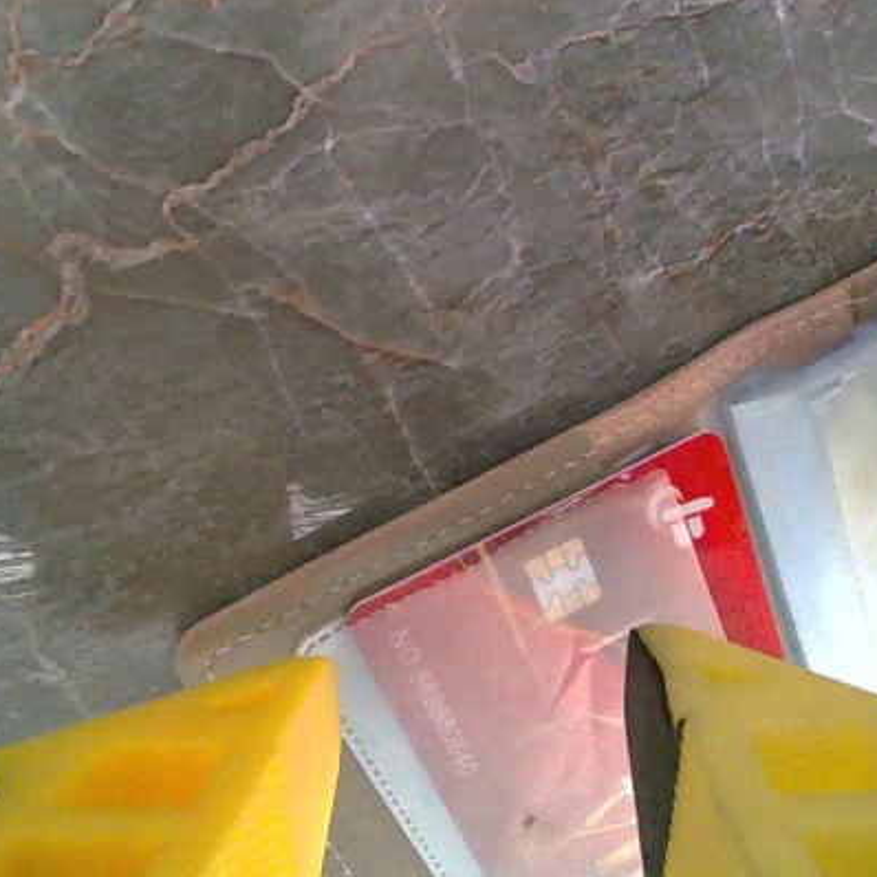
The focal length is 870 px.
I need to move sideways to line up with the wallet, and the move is 49 mm to the right.
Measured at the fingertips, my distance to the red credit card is 22 mm.
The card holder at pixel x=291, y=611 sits 110 mm from the camera.
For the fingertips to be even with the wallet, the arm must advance 38 mm.
